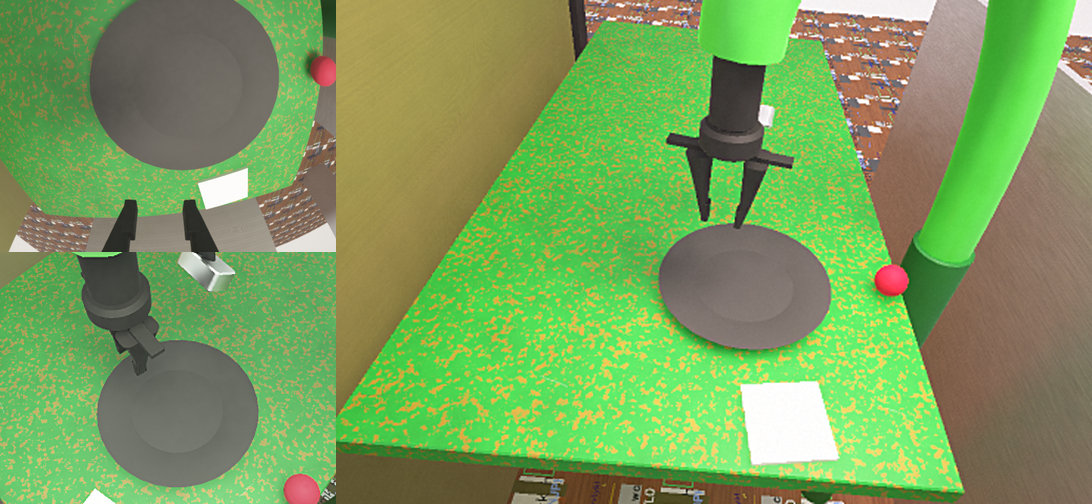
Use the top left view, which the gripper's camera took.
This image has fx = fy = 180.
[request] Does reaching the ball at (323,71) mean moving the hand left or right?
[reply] It's right for the ball at (323,71).
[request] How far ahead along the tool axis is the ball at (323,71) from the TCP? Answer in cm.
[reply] That'd be 9.4 centimeters.
